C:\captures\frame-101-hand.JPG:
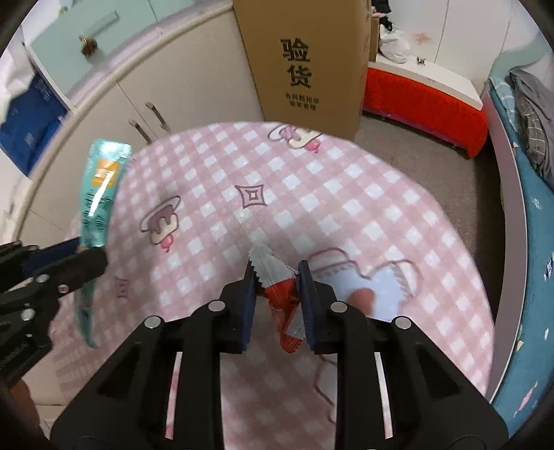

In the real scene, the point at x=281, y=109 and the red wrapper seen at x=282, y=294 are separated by 952 mm, point to point.
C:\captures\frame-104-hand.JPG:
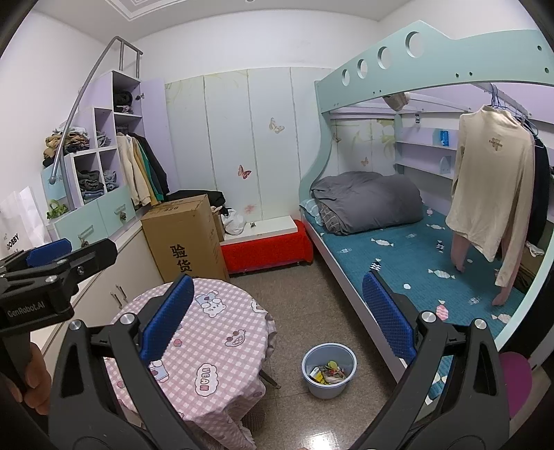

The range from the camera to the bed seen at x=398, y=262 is 1102 mm.
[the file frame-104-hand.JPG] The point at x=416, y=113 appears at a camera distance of 1596 mm.
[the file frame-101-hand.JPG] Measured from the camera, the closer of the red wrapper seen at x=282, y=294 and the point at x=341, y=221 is the red wrapper seen at x=282, y=294.
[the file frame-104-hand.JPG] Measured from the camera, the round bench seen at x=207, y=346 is 466 mm away.
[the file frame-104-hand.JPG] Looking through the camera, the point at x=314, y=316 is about 1350 mm away.
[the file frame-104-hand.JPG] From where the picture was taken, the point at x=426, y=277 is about 920 mm away.
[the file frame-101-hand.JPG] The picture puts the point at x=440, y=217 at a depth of 139 mm.
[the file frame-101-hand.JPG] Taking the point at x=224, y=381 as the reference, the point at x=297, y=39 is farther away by 433 mm.
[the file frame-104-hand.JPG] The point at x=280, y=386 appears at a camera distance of 866 mm.
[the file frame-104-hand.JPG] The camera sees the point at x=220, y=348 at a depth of 460 mm.
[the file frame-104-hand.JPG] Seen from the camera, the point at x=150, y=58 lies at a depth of 1390 mm.
